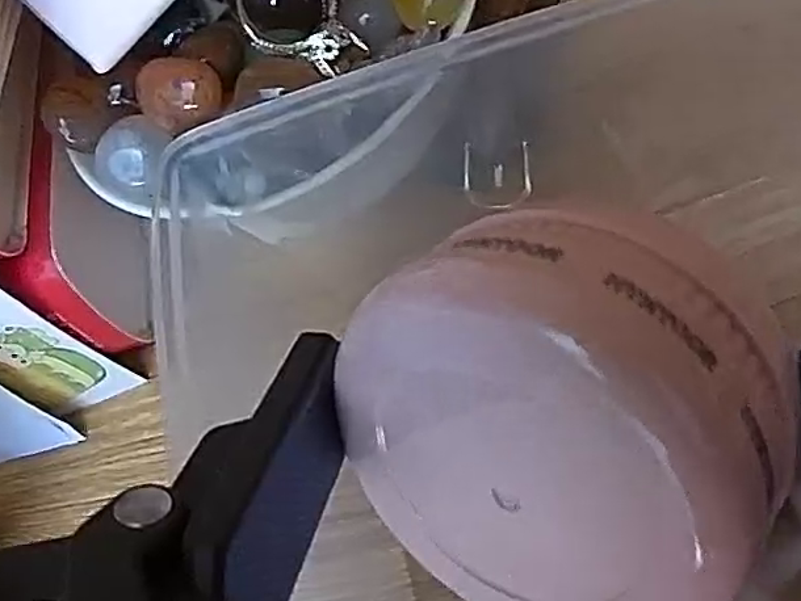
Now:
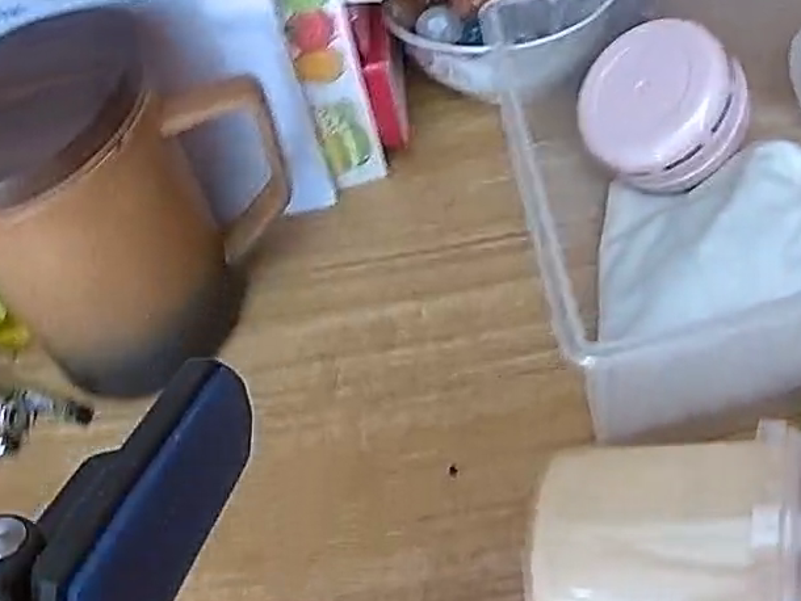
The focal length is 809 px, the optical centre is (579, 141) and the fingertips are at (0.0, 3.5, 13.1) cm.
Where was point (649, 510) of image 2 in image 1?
out of view
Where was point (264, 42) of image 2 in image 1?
out of view
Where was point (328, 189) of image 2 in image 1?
[60, 426]
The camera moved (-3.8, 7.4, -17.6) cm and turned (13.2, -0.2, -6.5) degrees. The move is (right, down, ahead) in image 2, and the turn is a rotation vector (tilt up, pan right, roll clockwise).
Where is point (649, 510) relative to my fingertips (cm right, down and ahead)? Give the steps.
Same point in image 1: out of view, so can't triangulate
Depth ≈ 17.1 cm
Right of the camera ≈ 1.6 cm
Down from the camera ≈ 8.4 cm
From the fingertips = (right, down, depth) − fingertips = (1.6, 8.4, 17.1) − (0.0, 3.5, 13.1) = (1.6, 4.9, 4.0) cm
Is that point where the fingertips would close? no
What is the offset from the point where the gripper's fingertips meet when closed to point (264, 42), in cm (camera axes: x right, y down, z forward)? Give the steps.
Same point in image 1: out of view, so can't triangulate
Depth ≈ 27.3 cm
Right of the camera ≈ -11.3 cm
Down from the camera ≈ -3.6 cm
From the fingertips = (right, down, depth) − fingertips = (-11.3, -3.6, 27.3) − (0.0, 3.5, 13.1) = (-11.3, -7.1, 14.2) cm
Is that point where the fingertips would close? no
